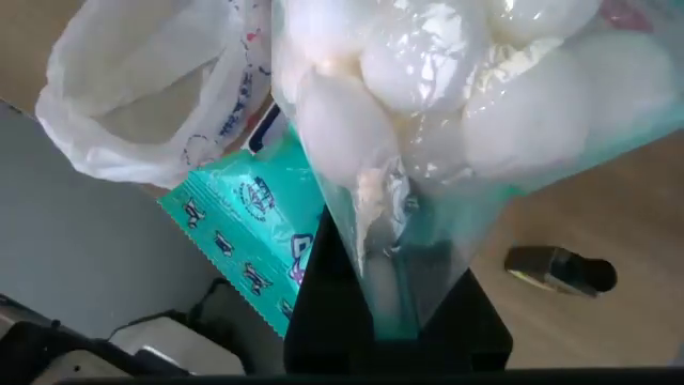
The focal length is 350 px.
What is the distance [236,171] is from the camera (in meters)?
0.13

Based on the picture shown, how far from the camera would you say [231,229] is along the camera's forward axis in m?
0.14

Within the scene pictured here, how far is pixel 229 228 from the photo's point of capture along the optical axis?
13.6 centimetres

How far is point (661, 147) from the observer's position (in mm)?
500

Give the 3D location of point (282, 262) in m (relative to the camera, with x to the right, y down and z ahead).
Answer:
(-0.022, 0.026, 0.128)

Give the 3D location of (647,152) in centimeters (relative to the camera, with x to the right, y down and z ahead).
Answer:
(44.3, -5.9, 49.9)

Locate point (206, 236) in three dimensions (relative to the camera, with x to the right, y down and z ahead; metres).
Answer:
(-0.054, 0.018, 0.139)

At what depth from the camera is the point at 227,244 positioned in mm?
137

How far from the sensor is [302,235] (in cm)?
12.2

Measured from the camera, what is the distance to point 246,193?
0.423 feet

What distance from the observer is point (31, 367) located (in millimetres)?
452

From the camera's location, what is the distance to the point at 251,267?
0.441ft

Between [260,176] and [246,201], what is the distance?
0.01 meters
